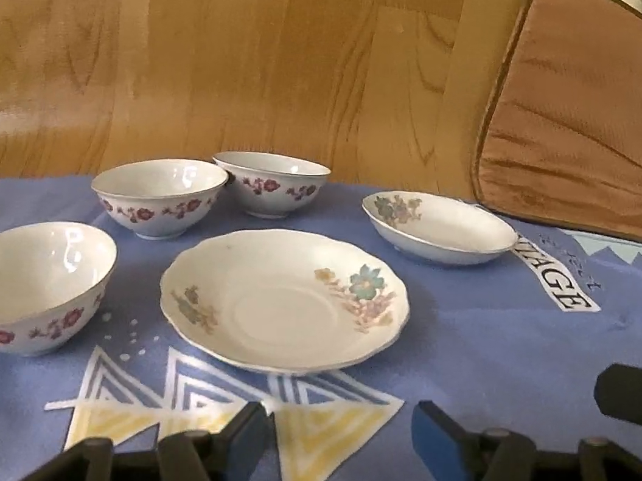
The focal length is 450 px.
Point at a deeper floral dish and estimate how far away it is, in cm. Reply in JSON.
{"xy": [439, 230], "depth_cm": 35.5}
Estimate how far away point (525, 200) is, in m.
0.469
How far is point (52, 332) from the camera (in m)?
0.155
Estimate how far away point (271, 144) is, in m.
0.446
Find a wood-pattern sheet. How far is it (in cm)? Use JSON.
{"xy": [213, 23], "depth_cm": 37.9}
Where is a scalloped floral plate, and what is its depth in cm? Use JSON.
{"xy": [283, 300], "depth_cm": 23.5}
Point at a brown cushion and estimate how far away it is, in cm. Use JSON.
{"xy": [591, 126], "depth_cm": 46.9}
